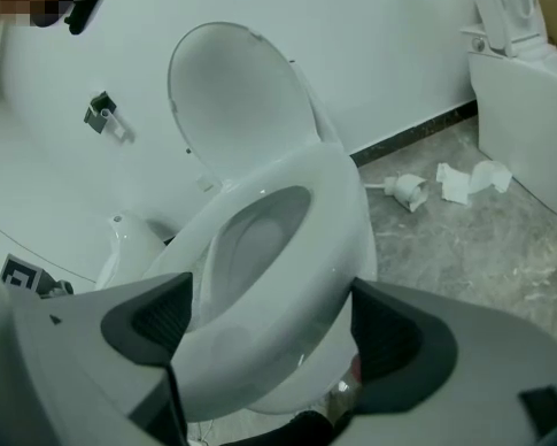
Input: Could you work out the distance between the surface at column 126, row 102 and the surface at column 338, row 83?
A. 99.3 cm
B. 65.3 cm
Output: A
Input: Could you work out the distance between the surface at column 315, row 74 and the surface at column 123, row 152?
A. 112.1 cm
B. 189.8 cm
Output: A
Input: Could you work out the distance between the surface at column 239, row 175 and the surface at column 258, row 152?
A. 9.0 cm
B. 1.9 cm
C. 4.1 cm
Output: A
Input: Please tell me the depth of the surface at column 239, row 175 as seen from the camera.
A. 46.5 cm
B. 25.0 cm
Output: A
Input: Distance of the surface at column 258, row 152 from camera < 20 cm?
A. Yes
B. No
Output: B
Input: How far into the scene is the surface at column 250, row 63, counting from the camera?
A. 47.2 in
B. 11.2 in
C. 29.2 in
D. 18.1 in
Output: B
